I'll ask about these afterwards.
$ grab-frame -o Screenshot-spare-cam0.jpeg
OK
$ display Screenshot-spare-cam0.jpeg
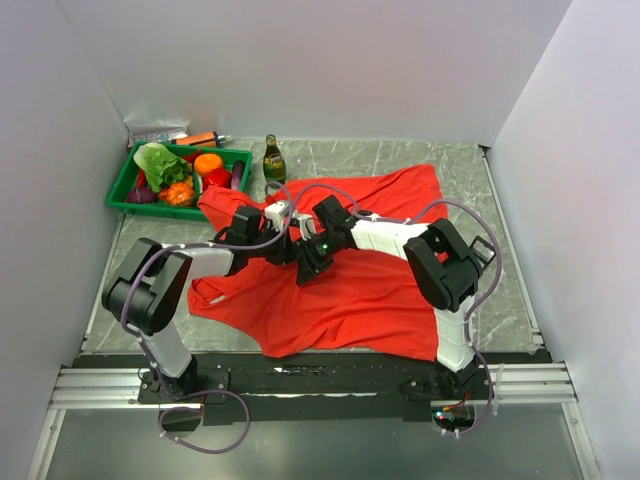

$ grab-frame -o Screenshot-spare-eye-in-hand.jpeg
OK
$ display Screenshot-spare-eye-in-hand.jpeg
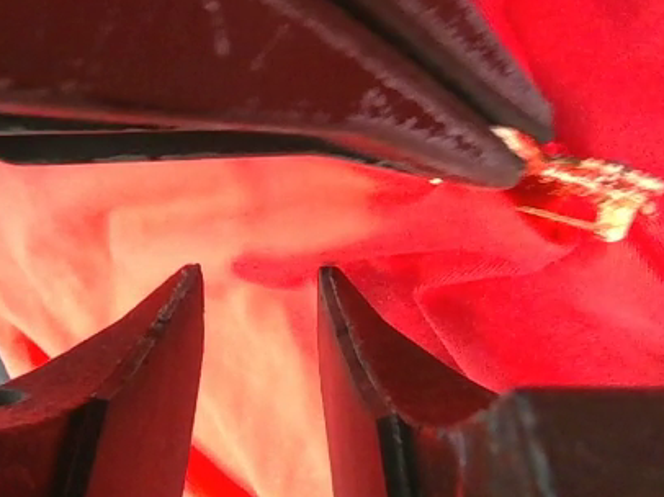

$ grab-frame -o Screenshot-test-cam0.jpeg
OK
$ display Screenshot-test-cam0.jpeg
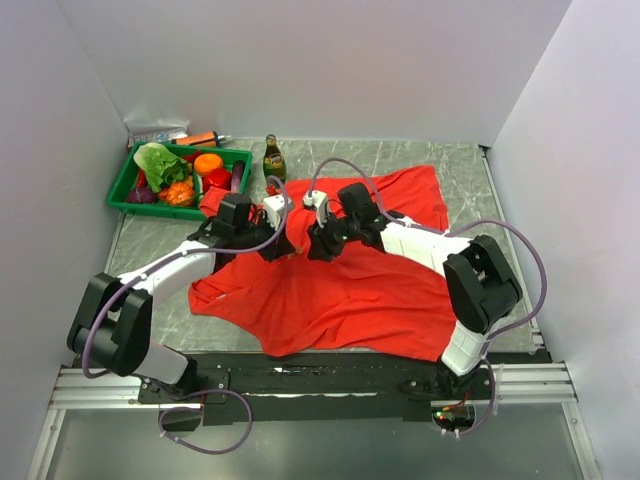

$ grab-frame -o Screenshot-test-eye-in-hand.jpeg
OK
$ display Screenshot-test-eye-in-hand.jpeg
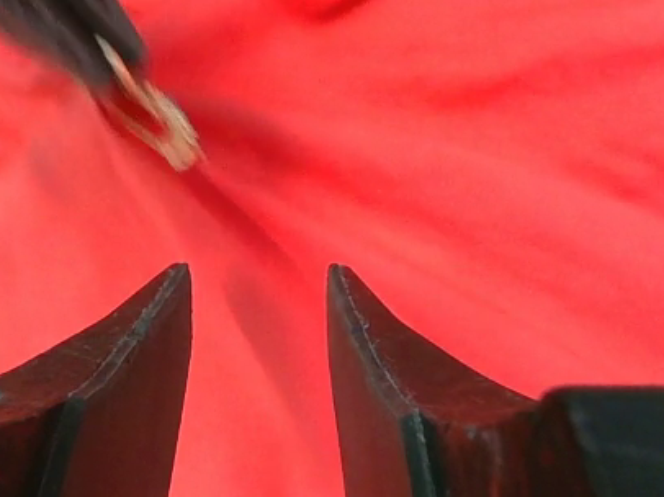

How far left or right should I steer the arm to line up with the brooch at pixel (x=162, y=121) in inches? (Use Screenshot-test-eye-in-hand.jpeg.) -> It's 0.8 in to the left.
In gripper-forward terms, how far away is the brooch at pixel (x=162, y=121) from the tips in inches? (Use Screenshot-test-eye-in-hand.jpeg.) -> 0.7 in along the approach axis.
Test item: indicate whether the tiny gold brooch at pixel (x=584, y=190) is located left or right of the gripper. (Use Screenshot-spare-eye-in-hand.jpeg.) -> Right!
